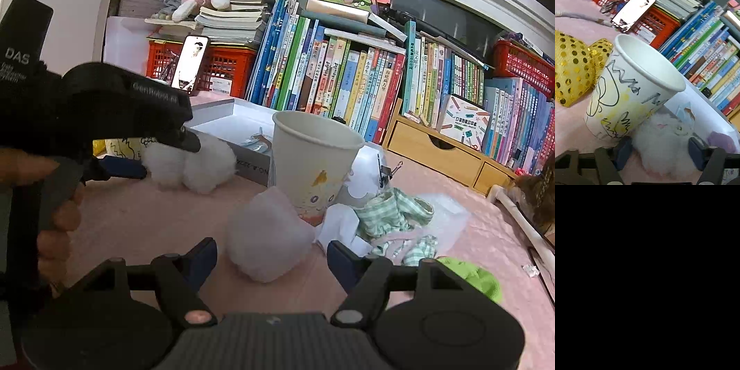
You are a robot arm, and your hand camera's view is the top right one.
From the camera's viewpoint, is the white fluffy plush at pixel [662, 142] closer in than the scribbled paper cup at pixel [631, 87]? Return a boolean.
False
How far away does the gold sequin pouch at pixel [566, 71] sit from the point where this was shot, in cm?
13.0cm
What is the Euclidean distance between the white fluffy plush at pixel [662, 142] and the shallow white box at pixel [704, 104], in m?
0.290m
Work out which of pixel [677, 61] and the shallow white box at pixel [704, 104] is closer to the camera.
The shallow white box at pixel [704, 104]
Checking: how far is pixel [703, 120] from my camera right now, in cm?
34.8cm
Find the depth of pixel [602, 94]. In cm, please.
12.3cm
